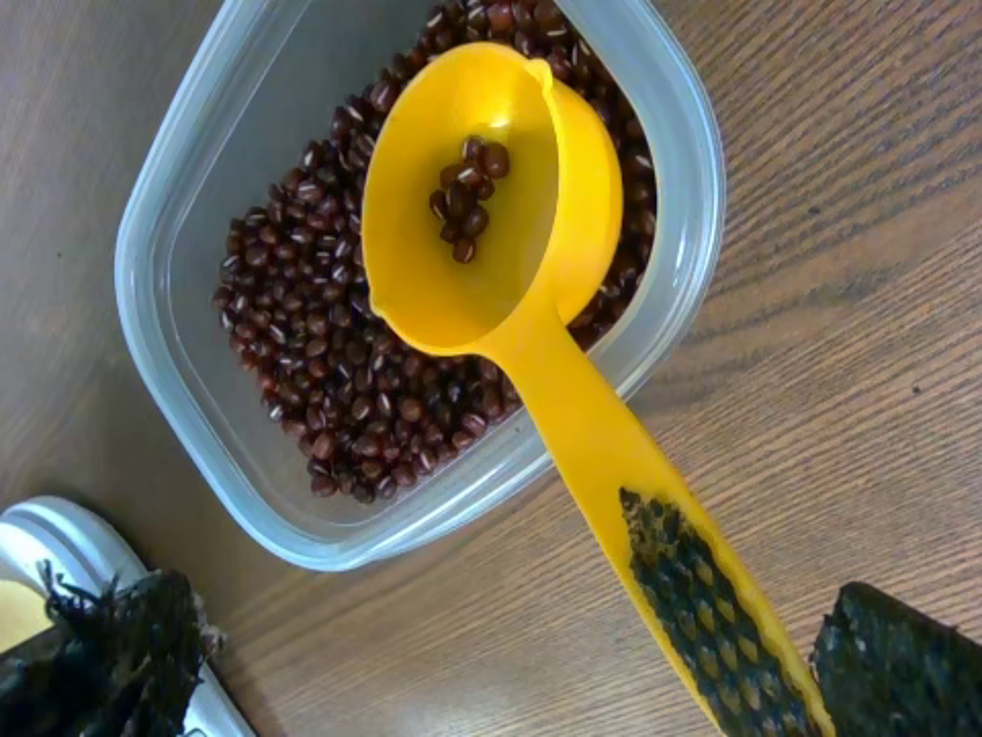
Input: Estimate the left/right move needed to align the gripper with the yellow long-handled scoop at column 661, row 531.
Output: Right 0.024 metres.
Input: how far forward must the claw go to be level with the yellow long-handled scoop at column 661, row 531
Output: 0.017 metres.
